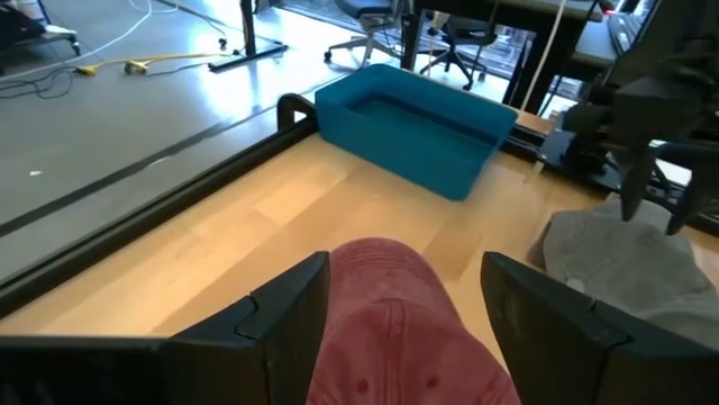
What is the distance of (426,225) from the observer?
43.3 cm

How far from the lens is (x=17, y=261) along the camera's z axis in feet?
3.98

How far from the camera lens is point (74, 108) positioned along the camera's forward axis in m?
1.98

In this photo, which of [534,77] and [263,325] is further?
[534,77]

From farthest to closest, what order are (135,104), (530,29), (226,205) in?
(135,104) > (530,29) > (226,205)

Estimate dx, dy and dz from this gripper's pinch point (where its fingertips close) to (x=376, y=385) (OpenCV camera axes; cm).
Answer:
(-0.1, 9.9, 12.9)

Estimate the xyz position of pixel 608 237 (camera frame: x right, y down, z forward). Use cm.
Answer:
(24.6, 3.2, 36.2)

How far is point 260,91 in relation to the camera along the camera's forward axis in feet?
7.89

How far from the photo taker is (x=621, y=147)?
328mm

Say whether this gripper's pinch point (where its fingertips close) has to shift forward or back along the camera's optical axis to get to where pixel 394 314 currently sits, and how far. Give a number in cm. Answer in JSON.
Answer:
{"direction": "forward", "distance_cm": 15.5}

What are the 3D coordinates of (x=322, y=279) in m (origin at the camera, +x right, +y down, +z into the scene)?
(-0.011, 0.020, 0.097)

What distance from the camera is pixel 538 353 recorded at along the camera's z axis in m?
0.07

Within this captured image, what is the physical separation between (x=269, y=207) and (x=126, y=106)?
2.13 metres

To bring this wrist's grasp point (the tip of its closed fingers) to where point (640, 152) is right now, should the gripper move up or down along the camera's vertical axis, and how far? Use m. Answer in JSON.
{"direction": "up", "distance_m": 0.067}

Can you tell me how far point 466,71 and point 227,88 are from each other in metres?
1.74

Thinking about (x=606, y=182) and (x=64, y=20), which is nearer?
(x=606, y=182)

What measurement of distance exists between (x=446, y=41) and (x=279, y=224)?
267.0cm

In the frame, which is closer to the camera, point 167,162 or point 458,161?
point 458,161

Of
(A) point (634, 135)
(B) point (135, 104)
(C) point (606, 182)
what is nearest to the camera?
(A) point (634, 135)

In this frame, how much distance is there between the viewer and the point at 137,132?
6.166 ft

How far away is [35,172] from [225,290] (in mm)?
1790

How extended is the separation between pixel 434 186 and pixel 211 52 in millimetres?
2883

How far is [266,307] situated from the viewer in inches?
2.77

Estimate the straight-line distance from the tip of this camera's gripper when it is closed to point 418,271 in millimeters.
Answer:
219

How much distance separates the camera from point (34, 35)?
233.5cm

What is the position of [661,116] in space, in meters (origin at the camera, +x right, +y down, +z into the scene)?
(0.218, -0.065, 0.262)

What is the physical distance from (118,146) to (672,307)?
6.890 ft
